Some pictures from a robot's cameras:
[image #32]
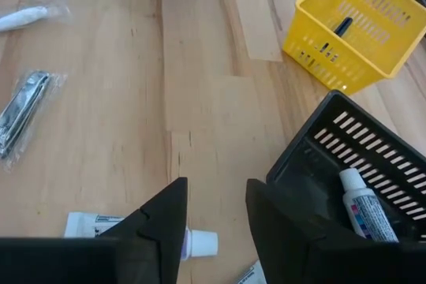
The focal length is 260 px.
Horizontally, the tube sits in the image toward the right.
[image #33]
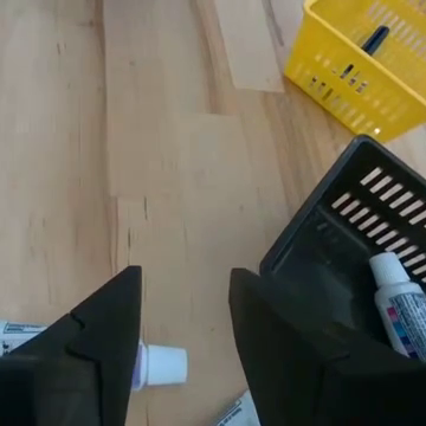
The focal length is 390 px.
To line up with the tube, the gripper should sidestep right.
